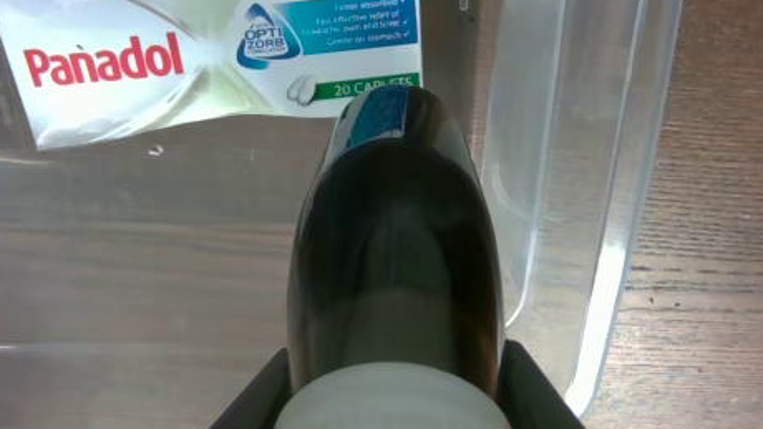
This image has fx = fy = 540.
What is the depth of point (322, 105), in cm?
16.1
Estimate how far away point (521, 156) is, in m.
0.20
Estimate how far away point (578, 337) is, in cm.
23.3
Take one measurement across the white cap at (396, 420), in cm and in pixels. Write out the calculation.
Physical size ≈ 2.8 cm
Opposite edges: (277, 420), (505, 420)
Size in pixels = 505 - 277 = 228 px
